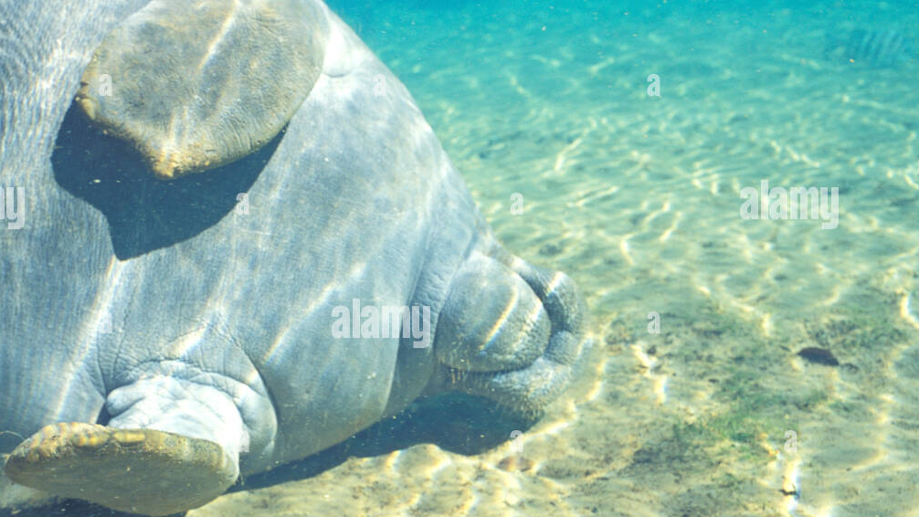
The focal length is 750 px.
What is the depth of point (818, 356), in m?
5.438
